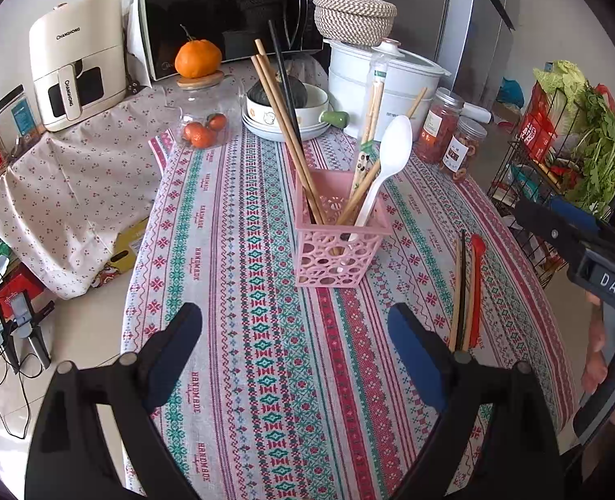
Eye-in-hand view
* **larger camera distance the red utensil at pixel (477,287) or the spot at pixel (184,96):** The spot at pixel (184,96)
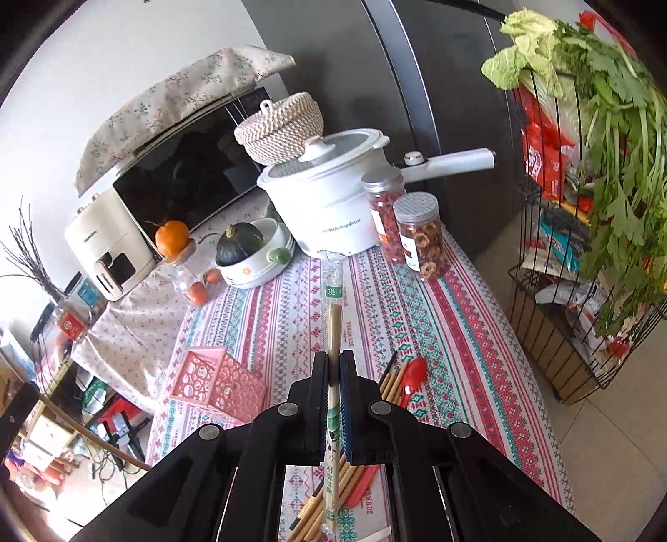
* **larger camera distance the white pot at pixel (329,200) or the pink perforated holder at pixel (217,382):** The white pot
